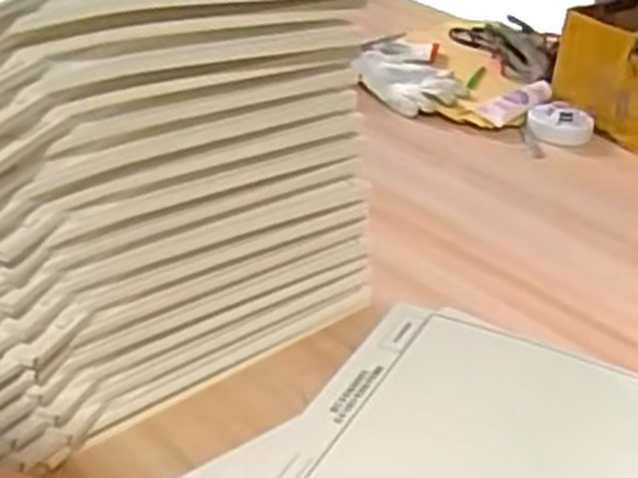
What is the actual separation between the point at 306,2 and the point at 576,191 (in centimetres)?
60.7

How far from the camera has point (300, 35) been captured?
2.228 feet

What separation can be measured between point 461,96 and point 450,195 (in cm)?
25.3

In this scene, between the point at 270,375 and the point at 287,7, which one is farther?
the point at 270,375

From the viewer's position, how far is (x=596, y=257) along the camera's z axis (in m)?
1.001

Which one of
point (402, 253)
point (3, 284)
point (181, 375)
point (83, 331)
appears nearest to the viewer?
point (3, 284)

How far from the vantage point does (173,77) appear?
615 millimetres

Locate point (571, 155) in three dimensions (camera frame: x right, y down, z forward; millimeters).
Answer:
(351, -116, 1239)

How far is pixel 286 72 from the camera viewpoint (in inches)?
27.18

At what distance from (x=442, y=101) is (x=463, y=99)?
0.100 feet

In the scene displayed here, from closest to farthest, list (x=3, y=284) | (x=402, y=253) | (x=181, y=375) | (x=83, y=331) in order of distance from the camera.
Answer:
(x=3, y=284) → (x=83, y=331) → (x=181, y=375) → (x=402, y=253)

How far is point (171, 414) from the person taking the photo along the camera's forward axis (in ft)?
2.409

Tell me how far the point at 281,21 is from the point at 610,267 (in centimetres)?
50.0

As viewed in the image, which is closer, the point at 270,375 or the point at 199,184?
the point at 199,184

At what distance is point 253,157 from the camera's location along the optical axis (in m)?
0.705

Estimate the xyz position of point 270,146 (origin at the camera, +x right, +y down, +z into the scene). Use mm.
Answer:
(-33, -70, 715)

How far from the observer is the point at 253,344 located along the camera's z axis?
0.778 meters

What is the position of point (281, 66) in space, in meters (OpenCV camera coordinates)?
(-0.024, -0.126, 0.684)

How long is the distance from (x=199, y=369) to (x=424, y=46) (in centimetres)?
90.8

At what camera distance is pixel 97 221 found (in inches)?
24.68

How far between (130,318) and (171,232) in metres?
0.067

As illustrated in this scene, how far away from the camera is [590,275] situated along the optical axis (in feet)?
3.166

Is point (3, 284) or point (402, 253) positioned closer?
point (3, 284)
